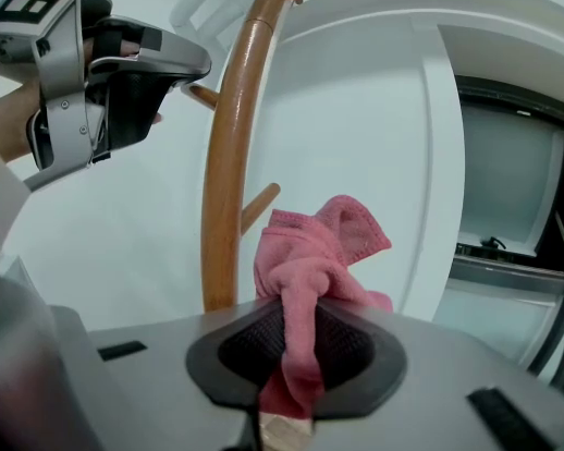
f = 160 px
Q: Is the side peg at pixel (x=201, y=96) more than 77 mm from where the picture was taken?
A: Yes
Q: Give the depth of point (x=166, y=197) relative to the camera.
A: From the viewpoint of this photo, point (x=166, y=197) is 562 mm away.
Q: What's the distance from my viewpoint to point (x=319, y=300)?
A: Looking through the camera, point (x=319, y=300) is about 93 mm away.
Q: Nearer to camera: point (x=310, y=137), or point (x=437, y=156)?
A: Weighing point (x=310, y=137) against point (x=437, y=156) for camera distance, the nearer is point (x=437, y=156).
